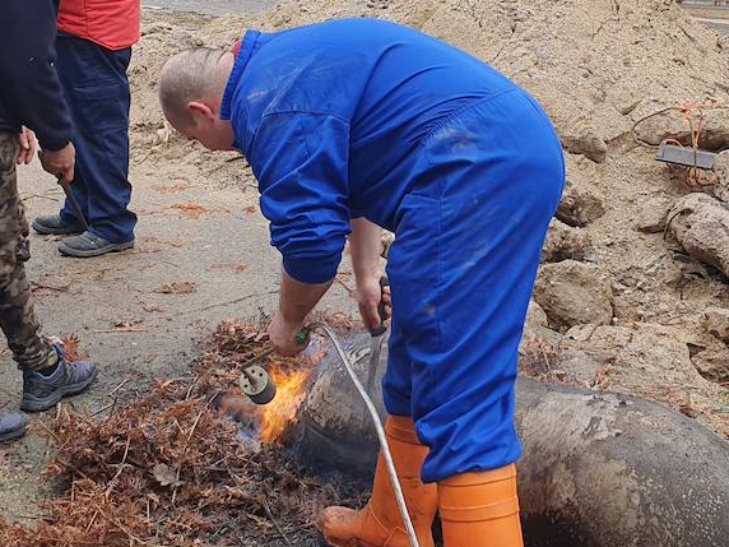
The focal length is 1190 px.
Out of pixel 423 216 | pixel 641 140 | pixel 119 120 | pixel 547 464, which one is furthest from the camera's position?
pixel 641 140

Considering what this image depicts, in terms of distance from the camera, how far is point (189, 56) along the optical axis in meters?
3.00

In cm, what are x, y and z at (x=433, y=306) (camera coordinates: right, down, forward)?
(16, 7, 263)

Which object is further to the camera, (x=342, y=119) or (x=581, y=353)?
(x=581, y=353)

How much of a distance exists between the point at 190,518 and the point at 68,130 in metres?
1.30

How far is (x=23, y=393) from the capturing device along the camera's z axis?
414cm

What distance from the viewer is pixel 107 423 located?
3630 millimetres

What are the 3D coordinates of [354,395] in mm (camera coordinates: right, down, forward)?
(-26, 371, 3675)

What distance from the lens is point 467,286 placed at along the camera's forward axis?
261 centimetres

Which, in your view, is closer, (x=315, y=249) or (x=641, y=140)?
(x=315, y=249)

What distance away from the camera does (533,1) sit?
308 inches

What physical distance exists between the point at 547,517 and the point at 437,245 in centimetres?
93

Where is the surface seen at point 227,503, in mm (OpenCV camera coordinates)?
(-394, 661, 3514)

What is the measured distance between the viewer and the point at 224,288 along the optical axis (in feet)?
17.8

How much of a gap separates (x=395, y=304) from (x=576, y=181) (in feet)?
12.8

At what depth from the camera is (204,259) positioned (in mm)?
5866

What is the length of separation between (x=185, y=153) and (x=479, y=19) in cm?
218

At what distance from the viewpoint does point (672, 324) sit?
519 centimetres

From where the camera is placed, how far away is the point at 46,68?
143 inches

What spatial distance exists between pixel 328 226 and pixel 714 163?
429 cm

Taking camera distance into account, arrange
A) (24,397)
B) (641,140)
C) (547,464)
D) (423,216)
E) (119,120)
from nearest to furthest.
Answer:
1. (423,216)
2. (547,464)
3. (24,397)
4. (119,120)
5. (641,140)

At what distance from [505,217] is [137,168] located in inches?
220

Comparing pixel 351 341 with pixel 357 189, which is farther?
pixel 351 341
